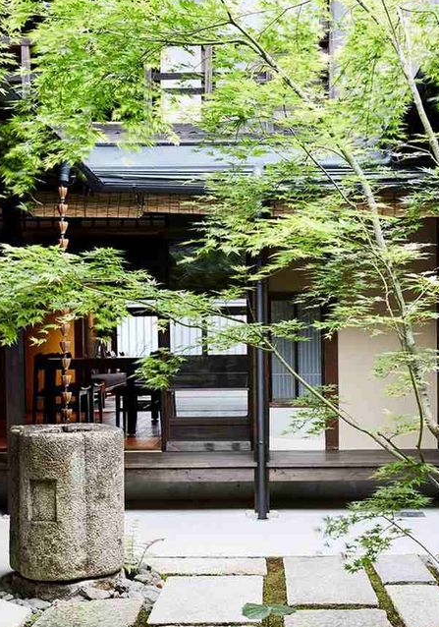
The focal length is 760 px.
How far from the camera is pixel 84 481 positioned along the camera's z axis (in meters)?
4.73

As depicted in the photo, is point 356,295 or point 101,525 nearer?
point 356,295

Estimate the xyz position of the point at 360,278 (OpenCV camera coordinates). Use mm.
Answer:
(722, -178, 3861)

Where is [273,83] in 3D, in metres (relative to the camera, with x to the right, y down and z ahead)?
(0.25, -1.05, 3.47)

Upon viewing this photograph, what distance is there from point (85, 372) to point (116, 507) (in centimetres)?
454

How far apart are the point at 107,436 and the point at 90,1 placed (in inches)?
102

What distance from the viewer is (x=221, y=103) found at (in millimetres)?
3596

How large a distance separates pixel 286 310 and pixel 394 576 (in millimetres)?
3574

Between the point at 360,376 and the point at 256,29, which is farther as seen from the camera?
the point at 360,376

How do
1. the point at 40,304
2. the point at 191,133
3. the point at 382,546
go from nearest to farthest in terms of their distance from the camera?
the point at 382,546 < the point at 40,304 < the point at 191,133

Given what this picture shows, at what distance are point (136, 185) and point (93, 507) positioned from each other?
303 cm

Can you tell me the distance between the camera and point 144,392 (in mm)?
9730

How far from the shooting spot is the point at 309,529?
6.28 metres

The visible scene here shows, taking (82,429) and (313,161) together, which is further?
(82,429)

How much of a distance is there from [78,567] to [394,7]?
3591 millimetres

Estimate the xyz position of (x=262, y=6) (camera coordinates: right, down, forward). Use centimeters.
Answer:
(22, -155, 386)

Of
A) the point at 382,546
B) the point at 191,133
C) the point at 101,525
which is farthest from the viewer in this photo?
the point at 191,133

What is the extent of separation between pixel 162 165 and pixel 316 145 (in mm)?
3952

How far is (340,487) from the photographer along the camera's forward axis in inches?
283

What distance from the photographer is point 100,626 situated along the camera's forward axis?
13.5 ft

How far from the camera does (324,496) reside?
7.26m

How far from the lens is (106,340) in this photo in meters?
5.04

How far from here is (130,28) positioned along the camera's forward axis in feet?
10.9
